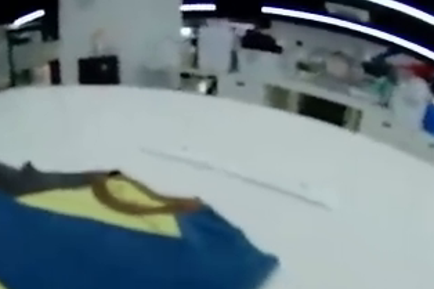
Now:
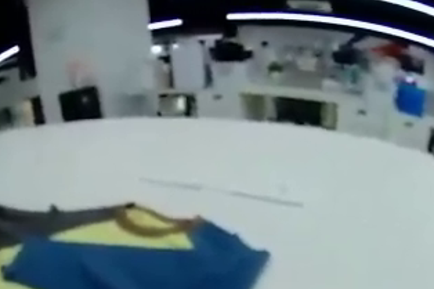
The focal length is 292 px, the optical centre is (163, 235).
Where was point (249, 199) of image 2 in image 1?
[260, 187]
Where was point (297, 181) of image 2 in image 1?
[319, 177]
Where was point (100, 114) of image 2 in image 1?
[117, 81]
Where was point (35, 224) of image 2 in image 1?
[5, 181]
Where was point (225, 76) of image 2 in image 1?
[251, 64]
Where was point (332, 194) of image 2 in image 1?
[357, 198]
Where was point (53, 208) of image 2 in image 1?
[28, 165]
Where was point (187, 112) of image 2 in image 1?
[207, 93]
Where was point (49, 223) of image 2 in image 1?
[21, 182]
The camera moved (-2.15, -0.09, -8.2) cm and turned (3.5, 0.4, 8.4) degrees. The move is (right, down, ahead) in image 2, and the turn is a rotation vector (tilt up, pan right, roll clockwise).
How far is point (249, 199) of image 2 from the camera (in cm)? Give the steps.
In image 1: (260, 187)
Lens distortion: too large to triangulate
Depth ≈ 45.2 cm
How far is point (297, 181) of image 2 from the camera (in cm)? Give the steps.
In image 1: (319, 177)
Lens distortion: too large to triangulate
Depth ≈ 49.8 cm
